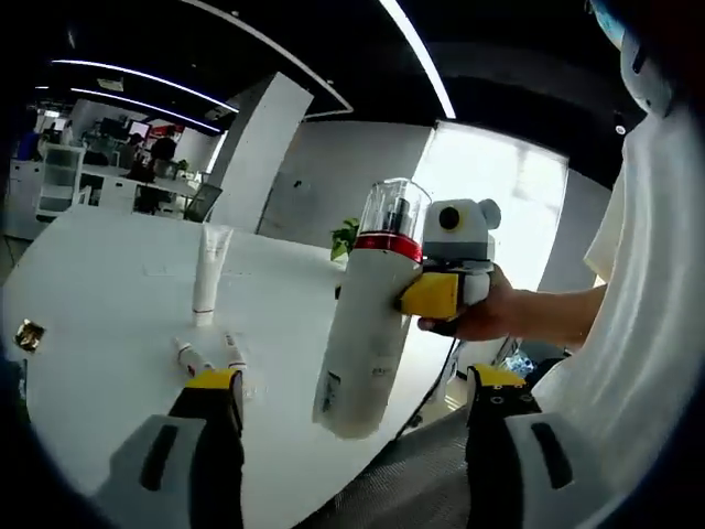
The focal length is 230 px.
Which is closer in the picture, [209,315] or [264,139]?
[209,315]

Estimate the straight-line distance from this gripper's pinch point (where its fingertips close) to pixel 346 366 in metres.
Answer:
0.008

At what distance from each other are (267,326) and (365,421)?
388 mm

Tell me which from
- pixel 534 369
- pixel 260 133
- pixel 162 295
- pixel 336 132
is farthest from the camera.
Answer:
pixel 336 132

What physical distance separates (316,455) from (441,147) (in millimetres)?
2994

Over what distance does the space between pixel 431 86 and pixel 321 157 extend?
193.7 centimetres

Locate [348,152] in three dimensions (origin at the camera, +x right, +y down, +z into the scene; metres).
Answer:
(-0.109, -1.599, 3.053)

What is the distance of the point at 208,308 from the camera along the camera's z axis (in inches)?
13.46

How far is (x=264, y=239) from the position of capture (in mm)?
1207

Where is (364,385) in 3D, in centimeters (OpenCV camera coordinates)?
(0.4, 6.6, 11.5)

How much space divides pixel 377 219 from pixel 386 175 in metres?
2.851

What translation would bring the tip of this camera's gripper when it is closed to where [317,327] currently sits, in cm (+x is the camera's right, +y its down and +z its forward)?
(-9.0, 10.1, 41.5)

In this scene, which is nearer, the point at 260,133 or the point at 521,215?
the point at 521,215

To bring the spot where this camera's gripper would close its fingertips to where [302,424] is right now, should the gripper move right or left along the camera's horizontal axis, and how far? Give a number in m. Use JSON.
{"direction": "left", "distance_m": 0.069}

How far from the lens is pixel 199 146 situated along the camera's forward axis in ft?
12.247

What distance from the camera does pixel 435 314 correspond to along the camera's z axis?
0.416 feet

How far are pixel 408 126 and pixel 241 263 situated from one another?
2885 millimetres

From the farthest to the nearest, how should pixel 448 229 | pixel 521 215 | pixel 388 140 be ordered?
pixel 388 140 > pixel 521 215 > pixel 448 229

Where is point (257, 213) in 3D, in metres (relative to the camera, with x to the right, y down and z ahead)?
(-1.342, -0.696, 2.899)

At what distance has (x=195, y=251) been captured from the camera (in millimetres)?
627

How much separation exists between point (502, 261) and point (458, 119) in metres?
1.839

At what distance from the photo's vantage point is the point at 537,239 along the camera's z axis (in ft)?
5.967

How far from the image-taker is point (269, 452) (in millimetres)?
185

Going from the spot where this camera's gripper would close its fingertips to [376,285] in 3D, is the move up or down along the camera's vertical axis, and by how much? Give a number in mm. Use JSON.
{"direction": "up", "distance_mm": 39}

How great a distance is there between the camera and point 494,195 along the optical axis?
2.093 metres

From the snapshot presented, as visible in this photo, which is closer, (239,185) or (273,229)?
(239,185)

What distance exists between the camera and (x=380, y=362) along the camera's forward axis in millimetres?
117
